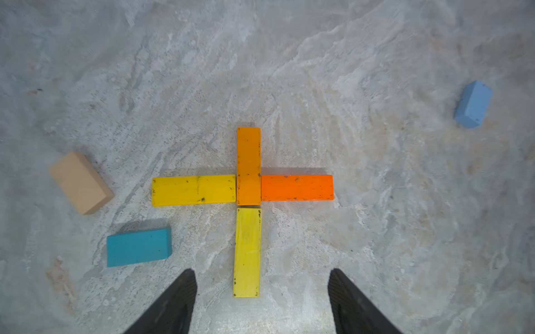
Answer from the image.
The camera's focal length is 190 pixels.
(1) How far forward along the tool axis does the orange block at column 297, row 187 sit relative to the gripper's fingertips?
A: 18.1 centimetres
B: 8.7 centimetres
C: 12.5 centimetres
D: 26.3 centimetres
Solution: C
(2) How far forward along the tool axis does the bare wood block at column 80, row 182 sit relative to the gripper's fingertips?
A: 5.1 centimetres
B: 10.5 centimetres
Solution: B
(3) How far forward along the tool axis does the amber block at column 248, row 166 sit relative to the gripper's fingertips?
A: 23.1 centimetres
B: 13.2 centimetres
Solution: B
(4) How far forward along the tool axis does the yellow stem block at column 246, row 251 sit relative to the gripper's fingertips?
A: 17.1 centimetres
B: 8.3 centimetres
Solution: B
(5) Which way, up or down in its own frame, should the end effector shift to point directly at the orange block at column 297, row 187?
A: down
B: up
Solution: A
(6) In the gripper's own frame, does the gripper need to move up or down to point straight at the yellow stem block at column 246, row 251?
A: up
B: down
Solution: B
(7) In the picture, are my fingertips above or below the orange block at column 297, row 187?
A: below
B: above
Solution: A
